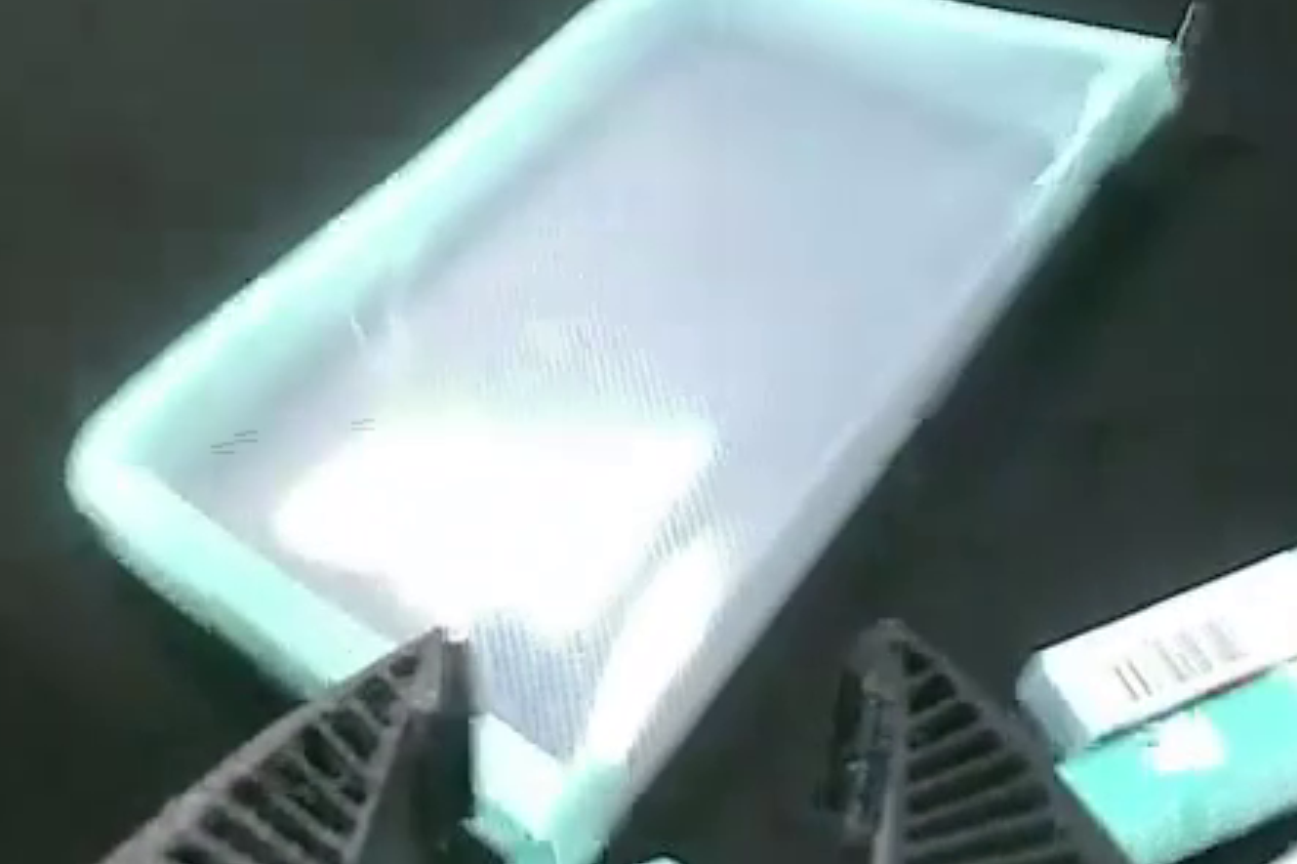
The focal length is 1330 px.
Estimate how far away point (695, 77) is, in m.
0.323
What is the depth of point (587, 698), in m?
0.231
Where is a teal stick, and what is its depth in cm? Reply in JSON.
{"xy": [1260, 733], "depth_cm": 20.7}
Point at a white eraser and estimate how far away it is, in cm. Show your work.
Location: (1216, 639)
Opposite edges: (1188, 590), (1229, 688)
Size in pixels = √((1229 - 1188)² + (688 - 590)²) = 106 px
Physical size ≈ 1.8 cm
Depth = focal length × physical size / size in pixels = 1330 × 1.8 / 106 = 22.6 cm
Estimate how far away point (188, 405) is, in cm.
25.4
